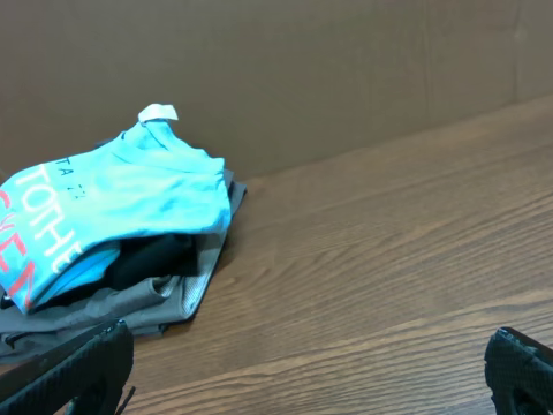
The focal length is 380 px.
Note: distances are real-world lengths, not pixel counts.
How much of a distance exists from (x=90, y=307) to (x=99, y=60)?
13.46 inches

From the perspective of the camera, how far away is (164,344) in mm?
359

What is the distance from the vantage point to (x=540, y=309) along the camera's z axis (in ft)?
0.843

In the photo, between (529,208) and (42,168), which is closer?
(529,208)

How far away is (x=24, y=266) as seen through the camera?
36.6 cm

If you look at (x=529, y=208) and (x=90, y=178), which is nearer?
(x=529, y=208)

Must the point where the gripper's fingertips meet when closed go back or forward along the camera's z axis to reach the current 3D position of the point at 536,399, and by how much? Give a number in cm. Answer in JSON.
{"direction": "back", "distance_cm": 2.4}

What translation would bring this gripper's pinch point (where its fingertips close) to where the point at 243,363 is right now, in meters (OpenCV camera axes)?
(-0.035, 0.093, 0.213)

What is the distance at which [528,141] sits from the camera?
0.459 metres

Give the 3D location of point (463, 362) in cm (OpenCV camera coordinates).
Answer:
(12.9, 10.7, 24.5)

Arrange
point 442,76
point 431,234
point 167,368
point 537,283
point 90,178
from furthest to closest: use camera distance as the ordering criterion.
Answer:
1. point 442,76
2. point 90,178
3. point 431,234
4. point 167,368
5. point 537,283

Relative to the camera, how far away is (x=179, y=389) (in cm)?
30.9

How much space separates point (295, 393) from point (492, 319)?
156 millimetres

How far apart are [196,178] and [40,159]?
332 mm

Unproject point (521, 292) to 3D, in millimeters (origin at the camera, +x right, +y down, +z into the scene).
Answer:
(193, 67, 276)

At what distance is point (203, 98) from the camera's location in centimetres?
55.8

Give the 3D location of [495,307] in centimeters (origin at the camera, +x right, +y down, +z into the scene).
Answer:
(16.9, 7.7, 27.2)

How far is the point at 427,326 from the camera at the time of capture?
279mm

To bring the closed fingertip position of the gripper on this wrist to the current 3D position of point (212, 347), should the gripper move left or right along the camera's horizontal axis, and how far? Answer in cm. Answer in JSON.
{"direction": "left", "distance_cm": 6.4}

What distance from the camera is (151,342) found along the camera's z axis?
364mm

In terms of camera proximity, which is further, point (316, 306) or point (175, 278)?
point (175, 278)

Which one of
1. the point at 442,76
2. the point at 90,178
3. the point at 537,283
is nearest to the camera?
the point at 537,283

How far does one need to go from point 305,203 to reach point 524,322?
29.7 centimetres

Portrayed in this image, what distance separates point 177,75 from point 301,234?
29.2cm

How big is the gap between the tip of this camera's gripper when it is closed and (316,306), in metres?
0.250

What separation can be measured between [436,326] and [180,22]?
478 mm

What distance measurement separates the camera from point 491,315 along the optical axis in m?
0.268
